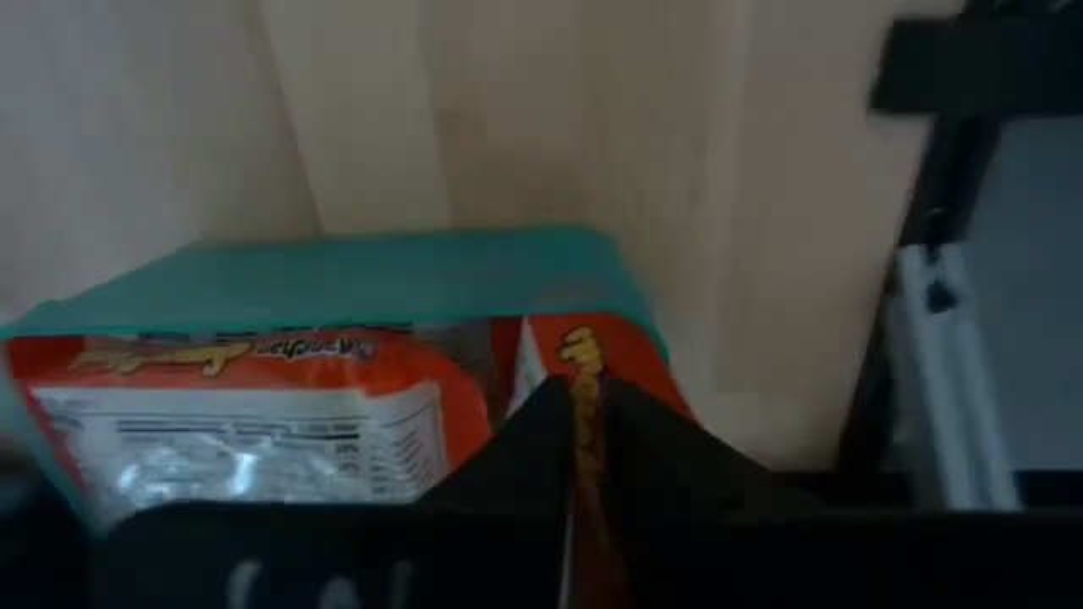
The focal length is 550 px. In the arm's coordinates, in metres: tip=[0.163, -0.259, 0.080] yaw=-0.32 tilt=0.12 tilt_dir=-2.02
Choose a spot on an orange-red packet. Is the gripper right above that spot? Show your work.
Orange-red packet: at (582, 366)
Spot straight below the gripper: (595, 405)
Gap right in the image ~ -0.003 m
Gap up in the image ~ 0.009 m
Image right, in the arm's axes = (cos(yaw), sin(yaw)) = (cos(-0.32), sin(-0.32)) = (0.949, -0.315)
Image up, in the arm's axes = (-sin(yaw), cos(yaw)) = (0.315, 0.949)
Move = gap right * image right + gap up * image up = -0.003 * (0.949, -0.315) + 0.009 * (0.315, 0.949) = (0.000, 0.009) m
Goal = tip + move = (0.163, -0.259) + (0.000, 0.009) = (0.163, -0.250) m
Distance to move = sqrt(0.000**2 + 0.009**2) = 0.009 m
Lined up (within 0.02 m)? 0.009 < 0.02, so yes
